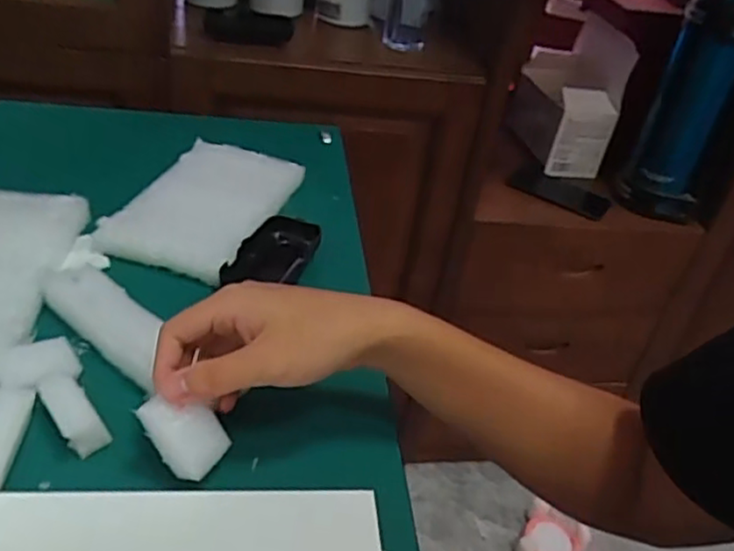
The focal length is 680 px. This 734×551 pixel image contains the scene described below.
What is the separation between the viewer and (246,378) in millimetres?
376

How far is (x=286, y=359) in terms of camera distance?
373mm

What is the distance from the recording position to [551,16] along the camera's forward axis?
1445mm

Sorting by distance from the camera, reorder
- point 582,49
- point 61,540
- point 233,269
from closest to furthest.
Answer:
point 61,540, point 233,269, point 582,49

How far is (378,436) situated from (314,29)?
716mm

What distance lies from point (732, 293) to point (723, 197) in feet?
0.656

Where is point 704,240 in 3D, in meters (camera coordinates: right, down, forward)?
(0.558, -0.057, 1.129)

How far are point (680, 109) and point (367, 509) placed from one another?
85.5 centimetres

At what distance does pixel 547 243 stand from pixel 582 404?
692 millimetres

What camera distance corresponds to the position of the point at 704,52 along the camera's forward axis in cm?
94.0

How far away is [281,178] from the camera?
2.265ft

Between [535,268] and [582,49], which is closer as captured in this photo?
[535,268]

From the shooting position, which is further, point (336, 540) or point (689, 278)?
point (689, 278)

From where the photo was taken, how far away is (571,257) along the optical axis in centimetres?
112.2

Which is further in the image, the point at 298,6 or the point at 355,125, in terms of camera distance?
the point at 298,6

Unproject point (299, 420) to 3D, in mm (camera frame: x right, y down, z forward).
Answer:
(-45, 96, 453)

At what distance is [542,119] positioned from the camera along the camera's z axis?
1.385 meters

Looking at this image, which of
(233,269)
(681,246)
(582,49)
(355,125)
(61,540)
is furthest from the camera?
(582,49)

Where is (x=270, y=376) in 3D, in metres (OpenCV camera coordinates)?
(-0.053, 0.056, 0.376)

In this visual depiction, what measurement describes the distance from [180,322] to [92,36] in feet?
1.832

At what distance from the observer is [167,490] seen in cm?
38.8

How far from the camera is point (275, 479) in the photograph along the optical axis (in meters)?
0.409

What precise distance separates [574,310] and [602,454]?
31.71 inches
